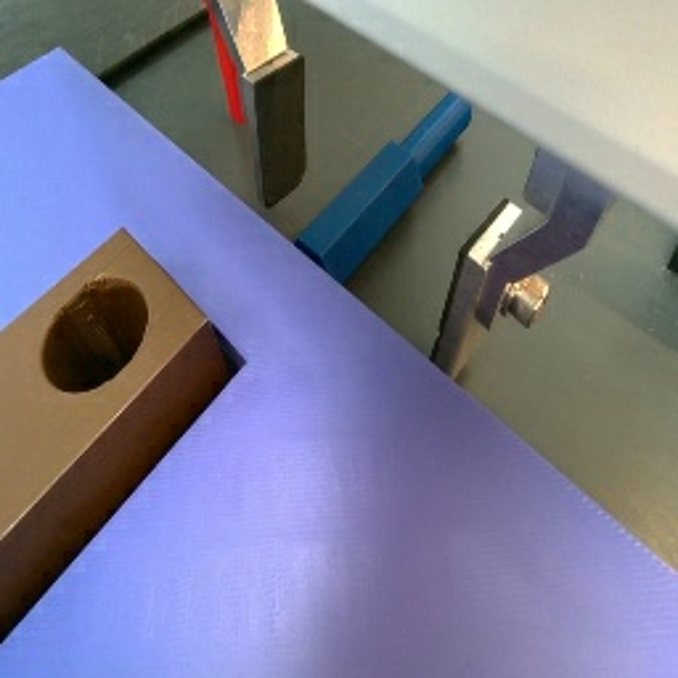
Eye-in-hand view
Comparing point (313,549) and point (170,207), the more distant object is point (170,207).
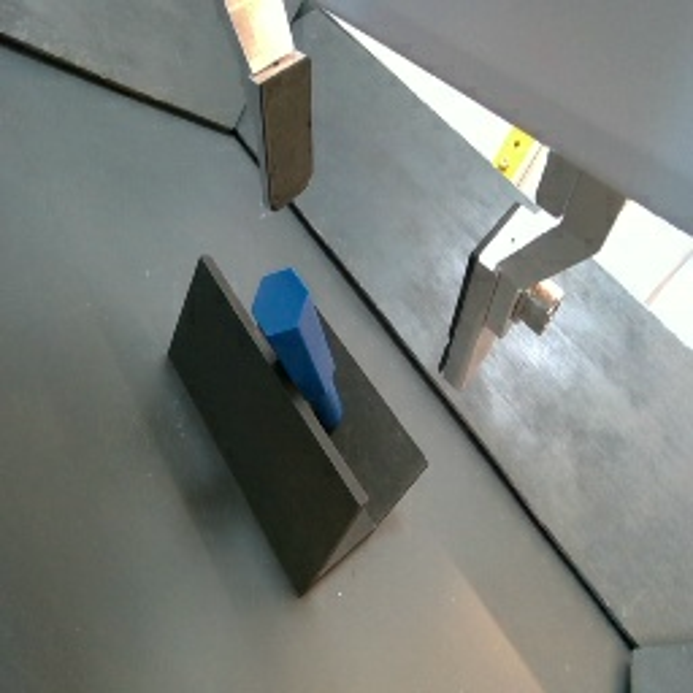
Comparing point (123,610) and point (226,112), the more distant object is point (226,112).
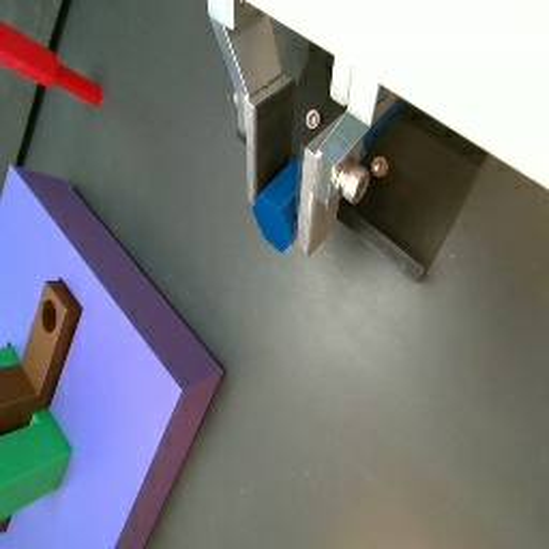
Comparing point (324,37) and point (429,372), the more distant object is point (429,372).
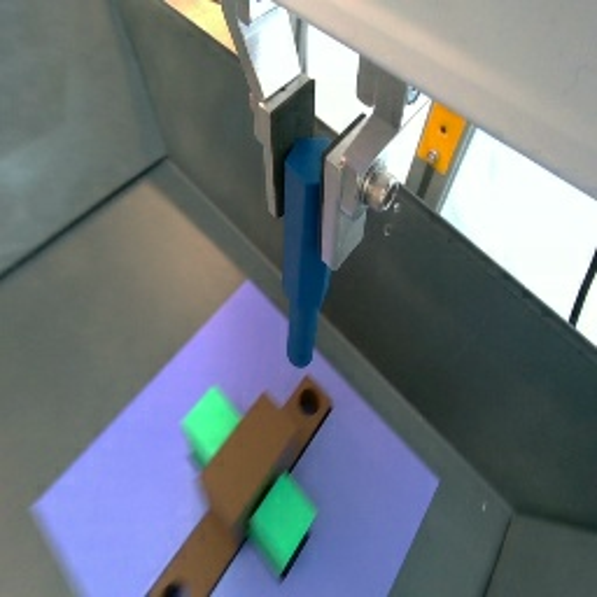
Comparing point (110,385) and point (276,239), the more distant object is point (276,239).
